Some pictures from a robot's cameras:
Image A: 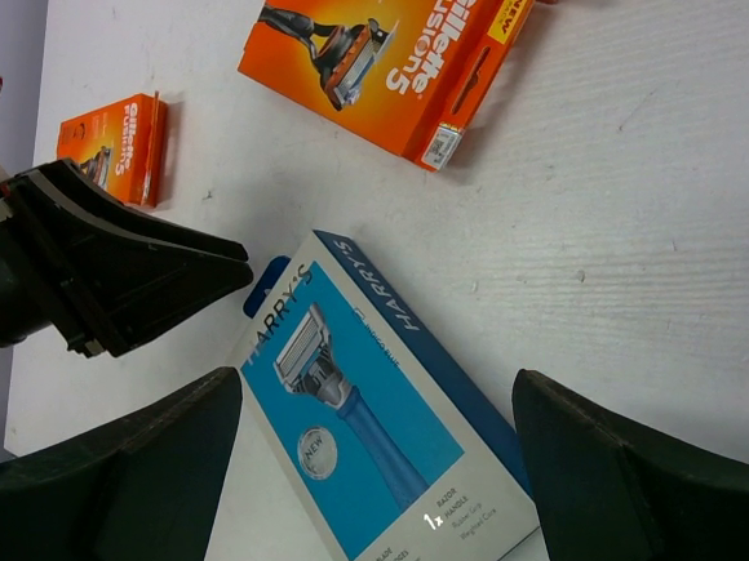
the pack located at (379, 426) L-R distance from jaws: Right by 4 mm.
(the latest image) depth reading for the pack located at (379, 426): 249 mm.
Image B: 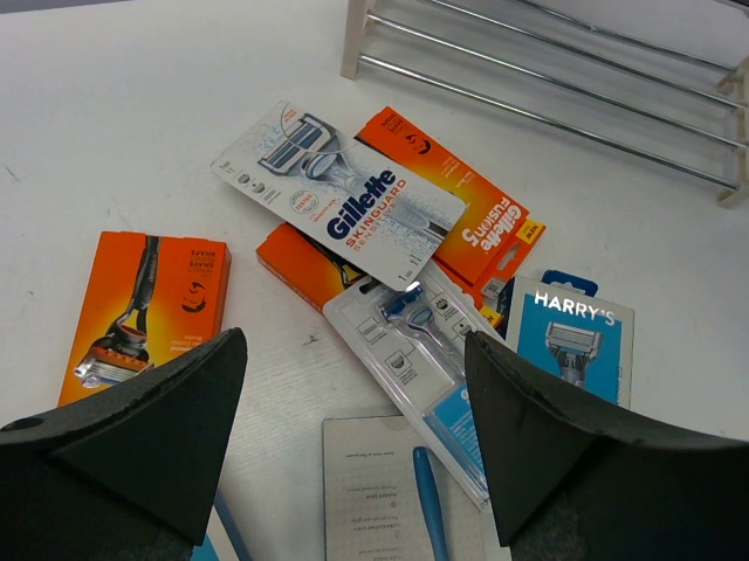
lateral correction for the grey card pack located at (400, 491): Right by 24 mm.
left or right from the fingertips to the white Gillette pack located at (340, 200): Left.
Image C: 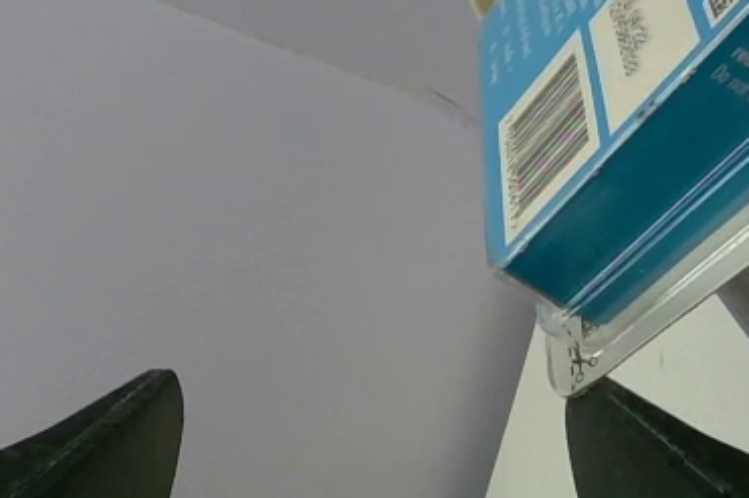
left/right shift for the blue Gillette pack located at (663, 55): Right by 42 mm.
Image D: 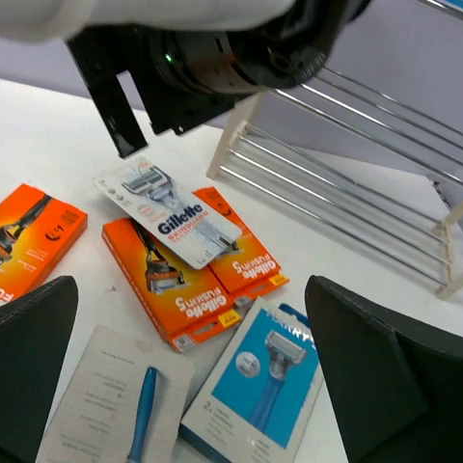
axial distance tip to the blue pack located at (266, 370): 70 mm.
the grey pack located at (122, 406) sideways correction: Left by 67 mm.
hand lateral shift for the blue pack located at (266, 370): Right by 81 mm.
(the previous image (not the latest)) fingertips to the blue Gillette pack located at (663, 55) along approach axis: 10 mm.
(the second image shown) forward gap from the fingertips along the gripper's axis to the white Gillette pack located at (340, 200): 216 mm.
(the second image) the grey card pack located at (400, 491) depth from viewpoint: 327 mm.
